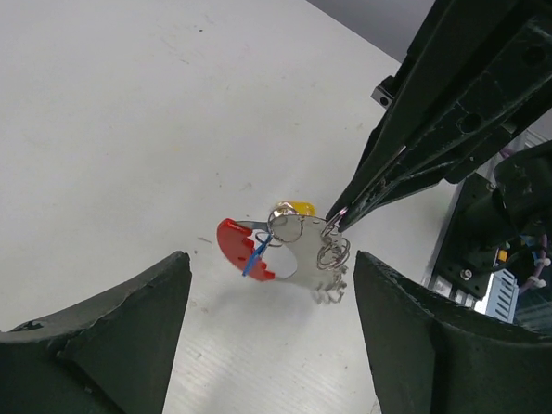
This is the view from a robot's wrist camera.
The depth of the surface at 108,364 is 74 mm.
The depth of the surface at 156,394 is 105 mm.
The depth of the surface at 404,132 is 177 mm.
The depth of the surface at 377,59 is 631 mm.
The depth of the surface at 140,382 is 92 mm.
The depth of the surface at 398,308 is 95 mm.
